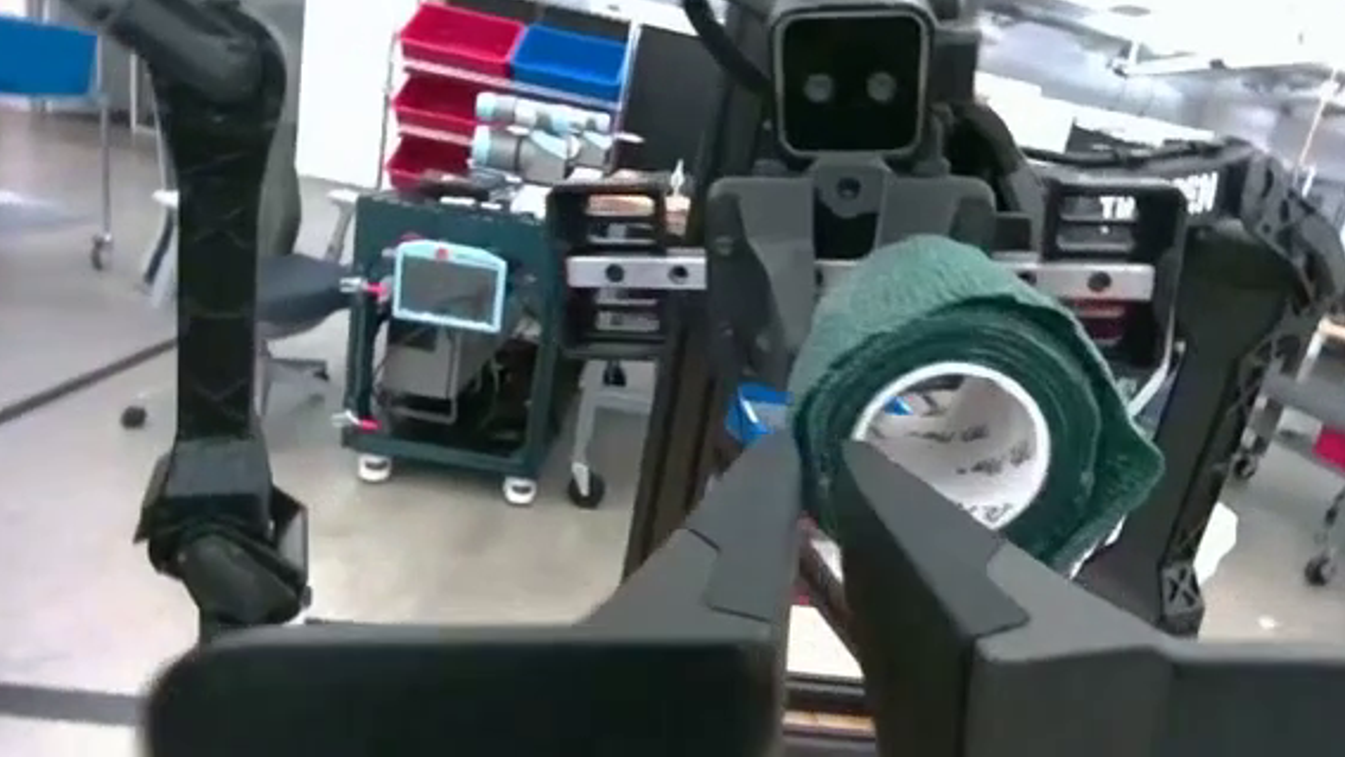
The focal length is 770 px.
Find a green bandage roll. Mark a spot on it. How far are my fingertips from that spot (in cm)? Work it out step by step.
Where the fingertips would meet: at (820, 465), depth ≈ 10.9 cm
Green bandage roll: at (928, 314), depth ≈ 11.3 cm
Ahead = object depth − fingertip depth = 11.3 − 10.9 = 0.4 cm
Right of the fingertips ≈ 1.6 cm
Down from the fingertips ≈ -2.2 cm
Total distance = √(ahead² + right² + down²) = √(0.4² + 1.6² + (-2.2)²) = 2.7 cm
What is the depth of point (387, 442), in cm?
229.6
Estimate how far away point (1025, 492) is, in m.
0.120
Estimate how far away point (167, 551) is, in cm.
42.0
